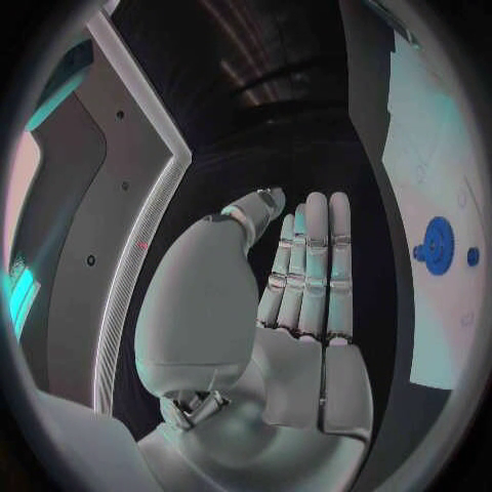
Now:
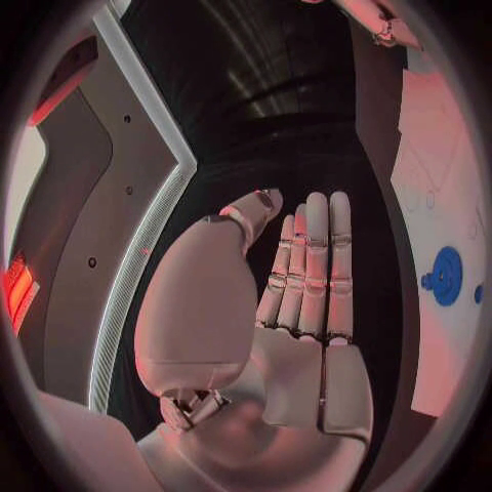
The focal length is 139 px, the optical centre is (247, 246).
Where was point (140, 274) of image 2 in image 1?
[139, 268]
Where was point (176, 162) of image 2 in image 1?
[171, 154]
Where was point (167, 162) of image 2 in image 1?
[162, 154]
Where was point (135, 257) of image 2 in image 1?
[133, 253]
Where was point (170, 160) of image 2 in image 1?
[165, 152]
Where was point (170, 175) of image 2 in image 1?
[165, 168]
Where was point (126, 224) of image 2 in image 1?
[123, 220]
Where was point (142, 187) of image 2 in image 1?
[138, 181]
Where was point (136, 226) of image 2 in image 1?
[133, 220]
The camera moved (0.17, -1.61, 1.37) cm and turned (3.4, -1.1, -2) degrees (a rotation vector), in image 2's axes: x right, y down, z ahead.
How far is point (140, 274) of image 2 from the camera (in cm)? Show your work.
Same point in image 1: (139, 268)
Lens distortion: too large to triangulate
Depth ≈ 124.4 cm
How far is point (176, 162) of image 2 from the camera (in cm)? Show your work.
Same point in image 1: (171, 154)
Lens distortion: too large to triangulate
Depth ≈ 155.8 cm
